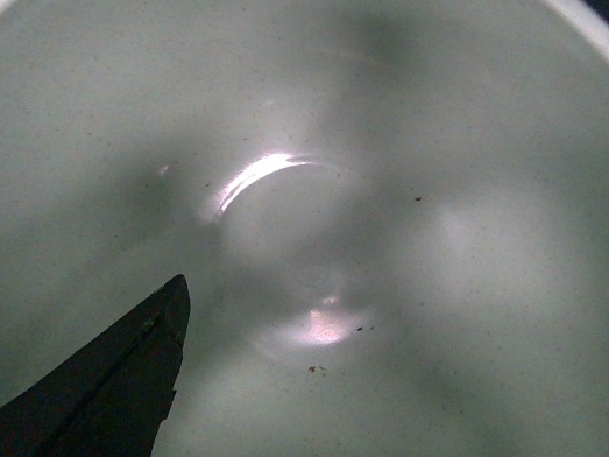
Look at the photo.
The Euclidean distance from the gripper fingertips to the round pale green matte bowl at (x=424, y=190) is 3.0 centimetres.
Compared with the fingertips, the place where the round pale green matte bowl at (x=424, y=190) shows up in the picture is higher.
